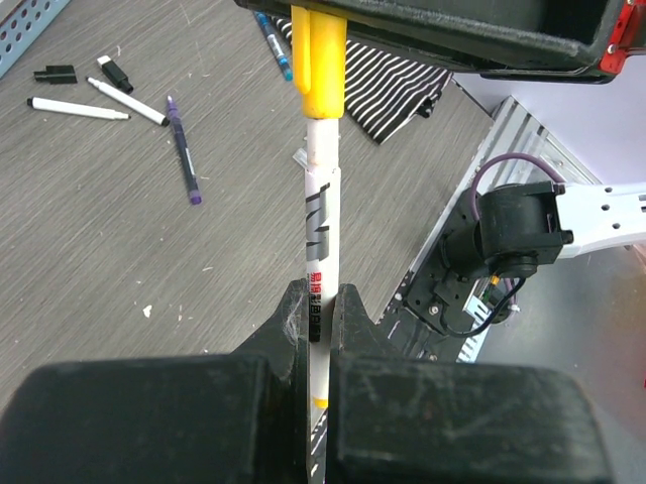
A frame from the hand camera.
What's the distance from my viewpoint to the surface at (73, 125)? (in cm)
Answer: 36.9 centimetres
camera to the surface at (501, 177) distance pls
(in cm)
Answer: 56.6 centimetres
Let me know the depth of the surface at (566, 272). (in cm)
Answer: 56.6 centimetres
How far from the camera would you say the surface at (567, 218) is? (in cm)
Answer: 35.1 centimetres
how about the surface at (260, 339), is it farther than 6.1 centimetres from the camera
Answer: yes
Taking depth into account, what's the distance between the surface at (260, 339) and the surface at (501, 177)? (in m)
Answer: 0.558 metres
